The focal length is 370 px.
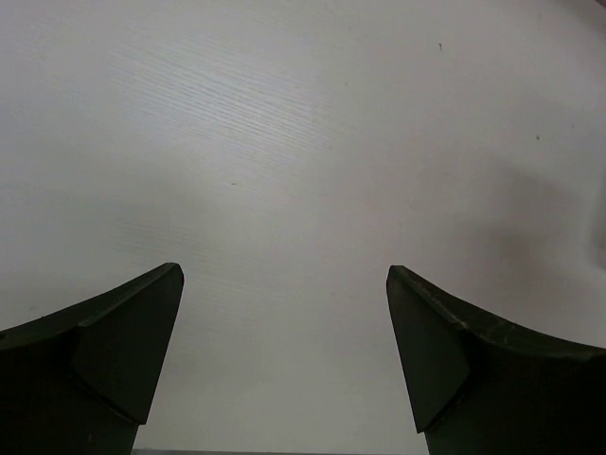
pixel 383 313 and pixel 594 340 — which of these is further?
pixel 594 340

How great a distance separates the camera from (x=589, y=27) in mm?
530

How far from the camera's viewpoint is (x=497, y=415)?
0.067 metres

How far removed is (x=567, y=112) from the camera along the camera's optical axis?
536mm

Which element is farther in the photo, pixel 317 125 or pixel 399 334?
pixel 317 125

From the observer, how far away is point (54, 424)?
75mm

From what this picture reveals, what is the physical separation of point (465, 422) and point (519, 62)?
1.836 feet

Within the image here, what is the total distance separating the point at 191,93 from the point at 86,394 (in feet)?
1.077

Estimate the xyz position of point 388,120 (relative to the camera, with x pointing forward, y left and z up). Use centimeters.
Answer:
(43.7, -10.9, 13.0)

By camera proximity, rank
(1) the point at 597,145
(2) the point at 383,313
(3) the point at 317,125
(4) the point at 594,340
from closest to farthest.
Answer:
(3) the point at 317,125 → (2) the point at 383,313 → (1) the point at 597,145 → (4) the point at 594,340

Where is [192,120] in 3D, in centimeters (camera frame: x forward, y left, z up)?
(36.4, 10.1, 10.8)

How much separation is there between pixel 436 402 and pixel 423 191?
0.401 meters

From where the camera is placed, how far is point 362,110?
1.390 feet

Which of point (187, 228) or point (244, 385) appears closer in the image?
point (187, 228)

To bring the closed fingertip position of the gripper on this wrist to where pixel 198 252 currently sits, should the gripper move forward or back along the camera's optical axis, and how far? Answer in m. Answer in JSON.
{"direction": "forward", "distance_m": 0.232}

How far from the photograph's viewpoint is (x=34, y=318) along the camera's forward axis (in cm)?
33.8

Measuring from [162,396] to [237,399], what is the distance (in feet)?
0.266

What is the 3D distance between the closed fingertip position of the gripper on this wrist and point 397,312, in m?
0.046

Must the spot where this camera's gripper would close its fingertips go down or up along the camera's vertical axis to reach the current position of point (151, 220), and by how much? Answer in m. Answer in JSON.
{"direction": "up", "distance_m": 0.027}

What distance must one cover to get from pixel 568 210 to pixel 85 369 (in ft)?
2.196

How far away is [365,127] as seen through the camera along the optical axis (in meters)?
0.427

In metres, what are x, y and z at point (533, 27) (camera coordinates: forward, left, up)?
(0.495, -0.320, 0.274)

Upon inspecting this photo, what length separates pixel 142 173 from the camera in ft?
1.162

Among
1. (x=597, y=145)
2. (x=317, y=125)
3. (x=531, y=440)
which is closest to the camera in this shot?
(x=531, y=440)

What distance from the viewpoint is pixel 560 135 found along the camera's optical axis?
0.536 m

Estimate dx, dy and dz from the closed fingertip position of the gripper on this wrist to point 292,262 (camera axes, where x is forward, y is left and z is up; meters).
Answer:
(0.268, -0.001, -0.018)

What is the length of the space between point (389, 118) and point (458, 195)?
0.143 m
